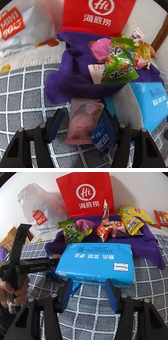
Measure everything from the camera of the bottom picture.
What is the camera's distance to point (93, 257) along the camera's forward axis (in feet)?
0.49

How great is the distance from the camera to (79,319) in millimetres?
126

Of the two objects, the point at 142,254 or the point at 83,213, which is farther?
the point at 83,213

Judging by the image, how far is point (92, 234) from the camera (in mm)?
282

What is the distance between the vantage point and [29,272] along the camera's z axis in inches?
5.06

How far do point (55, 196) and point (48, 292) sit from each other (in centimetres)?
48.6

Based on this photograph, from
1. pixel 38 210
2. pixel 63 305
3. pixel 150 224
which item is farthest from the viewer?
pixel 38 210

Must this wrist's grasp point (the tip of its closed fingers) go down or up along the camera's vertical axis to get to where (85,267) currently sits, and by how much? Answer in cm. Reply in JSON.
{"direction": "up", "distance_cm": 2.3}

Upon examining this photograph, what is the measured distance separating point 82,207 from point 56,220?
0.15m

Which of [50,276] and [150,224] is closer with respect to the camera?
[50,276]

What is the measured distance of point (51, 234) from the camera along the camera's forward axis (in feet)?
1.28

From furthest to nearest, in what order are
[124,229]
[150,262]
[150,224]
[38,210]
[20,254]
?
[38,210] > [150,224] > [124,229] > [150,262] > [20,254]

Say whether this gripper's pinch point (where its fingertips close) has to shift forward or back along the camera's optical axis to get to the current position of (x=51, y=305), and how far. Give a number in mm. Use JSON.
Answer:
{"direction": "back", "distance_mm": 68}

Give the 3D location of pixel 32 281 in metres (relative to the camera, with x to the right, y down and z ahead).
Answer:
(-0.182, 0.084, 0.226)

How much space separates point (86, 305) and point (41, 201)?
440 mm

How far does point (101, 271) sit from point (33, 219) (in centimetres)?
47.9

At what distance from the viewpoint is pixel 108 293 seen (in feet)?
0.30

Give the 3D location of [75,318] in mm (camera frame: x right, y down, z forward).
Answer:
(-20, 130, 130)

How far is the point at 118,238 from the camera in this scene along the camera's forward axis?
0.779 feet

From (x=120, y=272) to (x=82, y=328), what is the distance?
0.13 m

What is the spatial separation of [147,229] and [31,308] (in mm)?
341

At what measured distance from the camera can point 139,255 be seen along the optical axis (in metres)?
0.17

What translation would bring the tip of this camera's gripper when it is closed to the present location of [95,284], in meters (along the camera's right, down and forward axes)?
(0.015, 0.016, 0.032)

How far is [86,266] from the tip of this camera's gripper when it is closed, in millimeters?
29

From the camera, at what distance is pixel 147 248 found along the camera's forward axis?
15.2 centimetres

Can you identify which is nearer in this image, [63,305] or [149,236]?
[63,305]

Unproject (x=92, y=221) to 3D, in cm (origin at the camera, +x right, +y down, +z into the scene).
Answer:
(3.9, -15.7, 33.6)
